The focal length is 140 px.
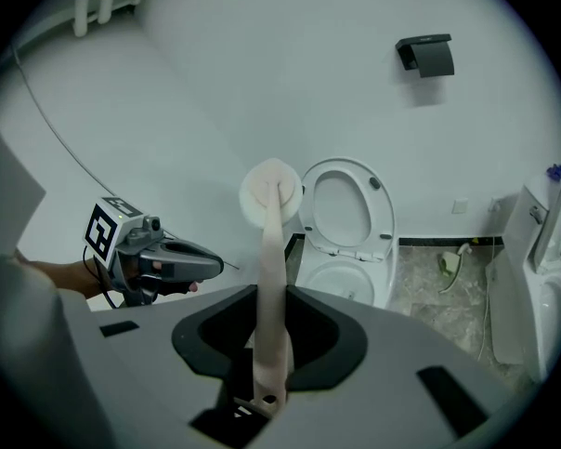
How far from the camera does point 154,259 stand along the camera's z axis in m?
0.13

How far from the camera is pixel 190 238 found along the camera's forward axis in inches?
27.31

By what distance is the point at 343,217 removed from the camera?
52.1 centimetres

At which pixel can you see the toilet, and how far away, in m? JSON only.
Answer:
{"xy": [349, 233], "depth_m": 0.538}

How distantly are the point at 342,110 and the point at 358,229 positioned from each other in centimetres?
50.3

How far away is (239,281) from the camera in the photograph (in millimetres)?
944

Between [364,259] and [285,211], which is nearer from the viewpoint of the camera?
[285,211]

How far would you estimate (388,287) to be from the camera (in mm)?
418

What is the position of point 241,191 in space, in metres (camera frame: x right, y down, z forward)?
(-0.054, -0.047, 0.189)

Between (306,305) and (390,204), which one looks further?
(390,204)

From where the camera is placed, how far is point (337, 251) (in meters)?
0.61

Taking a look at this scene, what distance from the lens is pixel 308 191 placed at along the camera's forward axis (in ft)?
1.73

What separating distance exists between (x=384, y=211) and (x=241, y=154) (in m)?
0.92

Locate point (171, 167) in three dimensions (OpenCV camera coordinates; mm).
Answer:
(-579, -299, 592)

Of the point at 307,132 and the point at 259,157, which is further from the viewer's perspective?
the point at 259,157

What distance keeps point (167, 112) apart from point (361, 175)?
3.328 feet

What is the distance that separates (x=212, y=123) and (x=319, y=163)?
0.81m

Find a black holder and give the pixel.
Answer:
[425, 55]

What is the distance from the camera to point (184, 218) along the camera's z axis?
665mm
